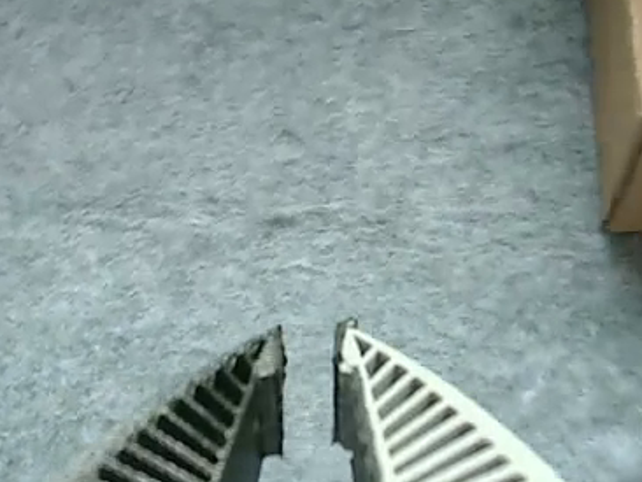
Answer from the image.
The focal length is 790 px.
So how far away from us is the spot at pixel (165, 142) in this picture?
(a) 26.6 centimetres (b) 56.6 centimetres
a
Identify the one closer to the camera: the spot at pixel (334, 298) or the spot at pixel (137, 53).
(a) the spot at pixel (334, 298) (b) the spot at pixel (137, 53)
a
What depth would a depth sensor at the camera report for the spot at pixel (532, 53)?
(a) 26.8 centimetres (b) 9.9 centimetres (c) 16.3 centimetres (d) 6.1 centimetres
a
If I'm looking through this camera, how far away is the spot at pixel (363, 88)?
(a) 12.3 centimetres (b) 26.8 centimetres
b
